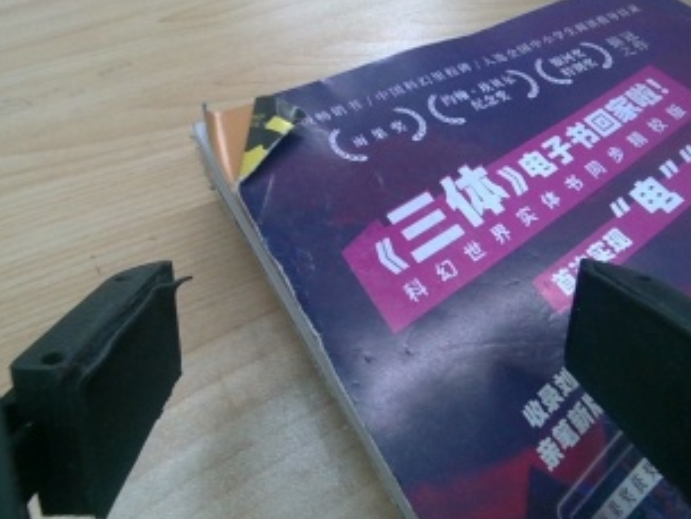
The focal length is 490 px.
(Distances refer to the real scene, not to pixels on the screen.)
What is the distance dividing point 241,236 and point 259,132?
0.04m

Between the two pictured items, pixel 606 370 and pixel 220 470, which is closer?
pixel 606 370

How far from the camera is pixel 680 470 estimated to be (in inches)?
2.64

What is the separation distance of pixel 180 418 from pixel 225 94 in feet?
0.42

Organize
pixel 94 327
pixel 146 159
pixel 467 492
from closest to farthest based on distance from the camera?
pixel 94 327
pixel 467 492
pixel 146 159

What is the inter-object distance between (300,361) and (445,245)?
0.162 feet

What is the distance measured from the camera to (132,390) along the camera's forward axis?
0.07m

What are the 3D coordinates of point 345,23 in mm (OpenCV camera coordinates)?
(0, -106, 220)

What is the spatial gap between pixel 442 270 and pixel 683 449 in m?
0.06

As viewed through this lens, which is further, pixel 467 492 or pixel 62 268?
pixel 62 268

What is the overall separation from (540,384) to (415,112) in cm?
8.5

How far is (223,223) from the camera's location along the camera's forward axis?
158mm

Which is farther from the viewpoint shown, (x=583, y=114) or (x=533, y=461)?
(x=583, y=114)

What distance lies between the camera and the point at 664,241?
0.420ft

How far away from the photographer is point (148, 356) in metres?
0.08

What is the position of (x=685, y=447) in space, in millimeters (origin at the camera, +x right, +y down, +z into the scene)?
(45, 25, 67)

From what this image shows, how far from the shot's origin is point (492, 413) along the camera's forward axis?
0.333 ft

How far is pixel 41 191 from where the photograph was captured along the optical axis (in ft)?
0.54

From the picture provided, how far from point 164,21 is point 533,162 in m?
0.18

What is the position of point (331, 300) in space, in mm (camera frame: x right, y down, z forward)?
(-3, 9, 112)

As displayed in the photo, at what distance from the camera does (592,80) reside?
162mm

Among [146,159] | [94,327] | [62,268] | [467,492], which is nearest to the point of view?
[94,327]

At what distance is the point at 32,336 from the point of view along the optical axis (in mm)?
135
